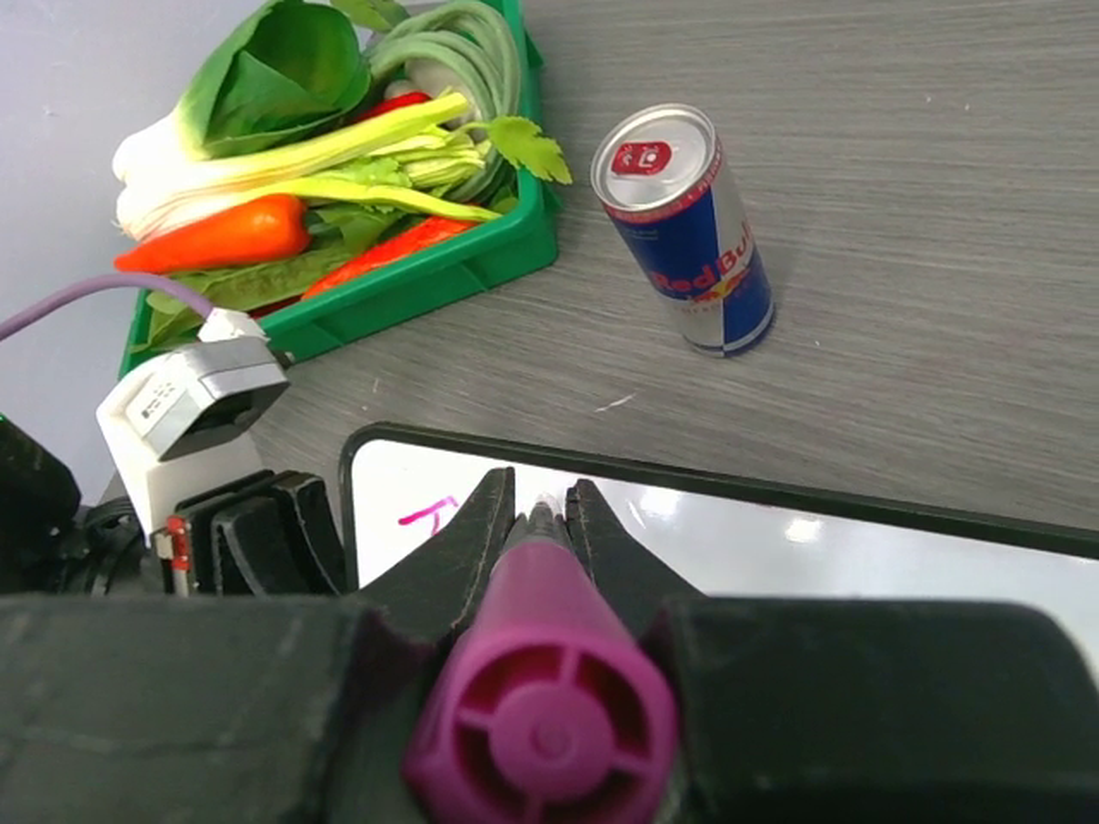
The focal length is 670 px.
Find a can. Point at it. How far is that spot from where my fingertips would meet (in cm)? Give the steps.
Where the fingertips would meet: at (539, 493), depth ≈ 14.9 cm
Can: at (661, 179), depth ≈ 25.4 cm
Forward = object depth − fingertip depth = 25.4 − 14.9 = 10.5 cm
Right of the fingertips ≈ 4.4 cm
Down from the fingertips ≈ -10.6 cm
Distance = √(forward² + right² + down²) = √(10.5² + 4.4² + (-10.6)²) = 15.6 cm
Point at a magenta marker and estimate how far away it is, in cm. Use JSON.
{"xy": [546, 721], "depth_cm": 4.8}
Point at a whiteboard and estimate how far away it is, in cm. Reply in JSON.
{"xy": [749, 550], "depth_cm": 18.4}
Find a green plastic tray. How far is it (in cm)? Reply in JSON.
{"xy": [509, 248], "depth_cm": 40.8}
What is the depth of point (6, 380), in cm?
54.2
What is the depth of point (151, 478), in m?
0.238
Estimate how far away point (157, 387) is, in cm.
23.2
